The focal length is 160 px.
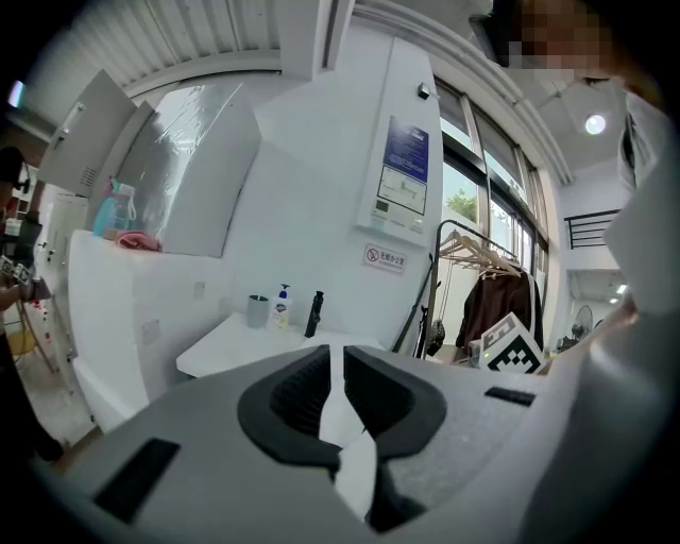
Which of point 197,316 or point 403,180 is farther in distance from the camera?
point 403,180

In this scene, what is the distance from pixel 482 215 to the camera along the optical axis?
1.382 m

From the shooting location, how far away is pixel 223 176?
1.695 ft

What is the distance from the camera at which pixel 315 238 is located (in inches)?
30.27

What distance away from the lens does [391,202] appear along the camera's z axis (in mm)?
798

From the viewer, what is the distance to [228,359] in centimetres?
34.8

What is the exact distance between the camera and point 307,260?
2.504ft

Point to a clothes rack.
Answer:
[478,267]

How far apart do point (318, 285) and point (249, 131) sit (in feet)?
2.667

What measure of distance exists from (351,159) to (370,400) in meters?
1.004

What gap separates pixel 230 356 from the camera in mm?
362

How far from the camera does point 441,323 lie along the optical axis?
796mm

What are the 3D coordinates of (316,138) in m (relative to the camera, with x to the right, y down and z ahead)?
(-0.124, -0.745, 0.762)

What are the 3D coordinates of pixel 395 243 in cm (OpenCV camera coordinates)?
(32.1, -13.9, 85.1)

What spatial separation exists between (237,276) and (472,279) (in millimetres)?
1853

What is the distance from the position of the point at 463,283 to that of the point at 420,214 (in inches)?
35.86

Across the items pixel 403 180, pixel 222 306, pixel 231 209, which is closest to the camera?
pixel 222 306

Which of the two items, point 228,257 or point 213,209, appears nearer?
point 213,209
